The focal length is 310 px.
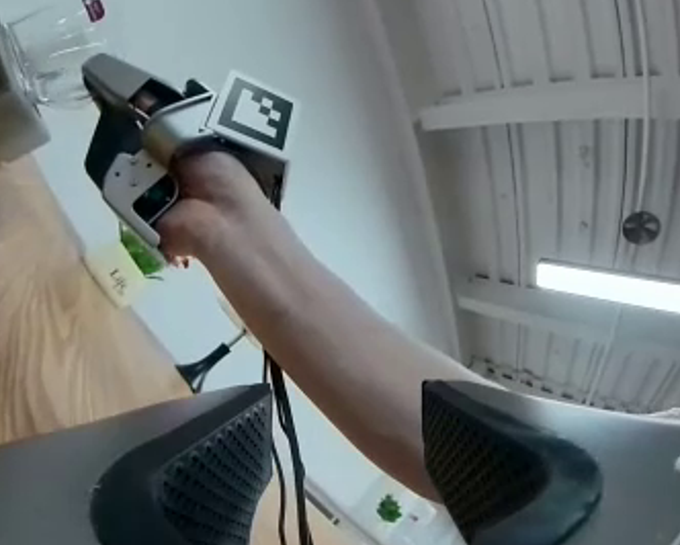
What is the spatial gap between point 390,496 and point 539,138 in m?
2.993

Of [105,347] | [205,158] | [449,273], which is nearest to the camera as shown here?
[205,158]

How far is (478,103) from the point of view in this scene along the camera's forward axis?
5.008ft

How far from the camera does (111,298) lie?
486 millimetres

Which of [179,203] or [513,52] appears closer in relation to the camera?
[179,203]

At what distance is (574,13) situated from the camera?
1.050 metres

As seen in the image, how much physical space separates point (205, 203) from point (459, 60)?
7.003 ft

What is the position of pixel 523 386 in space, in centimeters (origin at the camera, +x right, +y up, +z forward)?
(211.4, -137.7, 330.9)

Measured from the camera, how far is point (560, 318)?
219.4cm

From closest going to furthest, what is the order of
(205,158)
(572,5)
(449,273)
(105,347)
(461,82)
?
(205,158) < (105,347) < (572,5) < (461,82) < (449,273)

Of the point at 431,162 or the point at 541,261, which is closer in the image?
the point at 541,261

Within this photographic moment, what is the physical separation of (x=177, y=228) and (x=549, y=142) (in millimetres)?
2185

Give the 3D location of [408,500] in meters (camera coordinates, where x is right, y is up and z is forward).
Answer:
(0.645, -2.188, 2.661)

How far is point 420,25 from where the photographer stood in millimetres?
1625

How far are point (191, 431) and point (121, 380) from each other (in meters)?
0.275

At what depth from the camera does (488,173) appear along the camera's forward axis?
207.1 centimetres

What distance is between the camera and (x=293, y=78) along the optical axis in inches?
52.21

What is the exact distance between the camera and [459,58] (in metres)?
1.629

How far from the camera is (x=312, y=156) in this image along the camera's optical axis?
4.958 ft

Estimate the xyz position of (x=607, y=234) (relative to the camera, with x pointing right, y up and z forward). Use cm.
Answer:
(182.9, 19.5, 174.2)

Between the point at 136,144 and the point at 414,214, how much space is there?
6.951 feet

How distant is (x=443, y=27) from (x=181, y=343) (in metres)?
2.326

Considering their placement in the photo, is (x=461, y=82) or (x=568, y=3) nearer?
(x=568, y=3)
